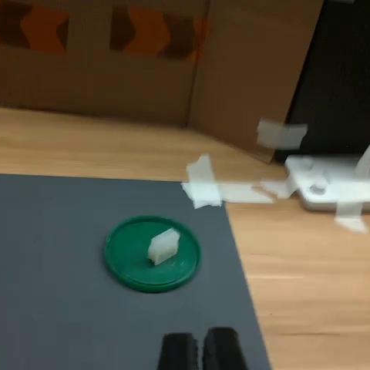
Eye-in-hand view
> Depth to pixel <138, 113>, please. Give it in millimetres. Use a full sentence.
In this image, the depth of pixel <138, 113> is roughly 598 mm.
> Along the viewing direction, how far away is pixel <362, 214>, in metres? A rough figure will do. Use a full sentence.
From the viewpoint of this photo, pixel <362, 214> is 0.52 m away.
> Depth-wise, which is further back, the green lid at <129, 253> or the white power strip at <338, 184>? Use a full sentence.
Between the green lid at <129, 253> and the white power strip at <338, 184>, the object deeper in the scene is the white power strip.
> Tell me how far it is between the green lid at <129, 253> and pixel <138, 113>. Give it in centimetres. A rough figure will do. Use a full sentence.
From the green lid at <129, 253> to pixel <138, 113> it is 24 cm.
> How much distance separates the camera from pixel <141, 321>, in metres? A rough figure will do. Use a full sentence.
The camera is separated from pixel <141, 321> by 0.36 m.
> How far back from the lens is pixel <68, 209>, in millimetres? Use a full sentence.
Pixel <68, 209> has a depth from the camera of 450 mm.
